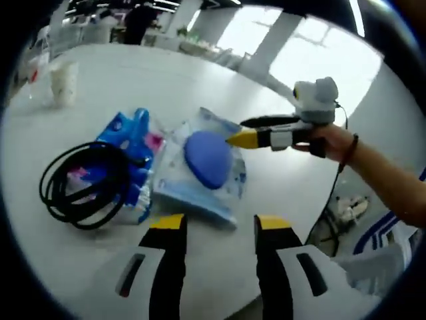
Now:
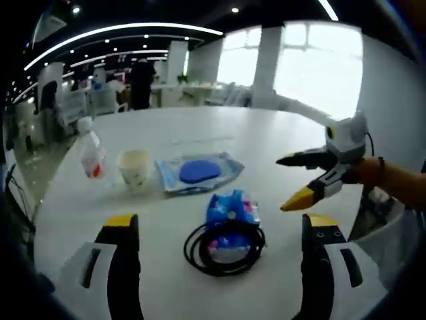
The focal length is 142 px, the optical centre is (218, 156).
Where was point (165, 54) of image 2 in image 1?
[175, 7]
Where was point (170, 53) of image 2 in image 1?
[180, 6]
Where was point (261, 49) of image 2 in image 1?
[272, 29]
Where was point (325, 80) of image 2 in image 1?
hidden
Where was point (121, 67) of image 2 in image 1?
[124, 8]
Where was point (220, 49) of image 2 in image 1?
[232, 16]
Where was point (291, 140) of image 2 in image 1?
[265, 108]
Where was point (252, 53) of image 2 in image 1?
[262, 30]
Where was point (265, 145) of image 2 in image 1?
[229, 97]
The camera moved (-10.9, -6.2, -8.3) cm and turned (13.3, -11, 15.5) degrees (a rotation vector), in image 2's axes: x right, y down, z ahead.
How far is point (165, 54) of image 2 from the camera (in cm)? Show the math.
Match in image 1: (175, 7)
Lens distortion: too large to triangulate
Depth by eye ≈ 439.4 cm
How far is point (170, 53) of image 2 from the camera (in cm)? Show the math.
Match in image 1: (180, 6)
Lens distortion: too large to triangulate
Depth by eye ≈ 405.8 cm
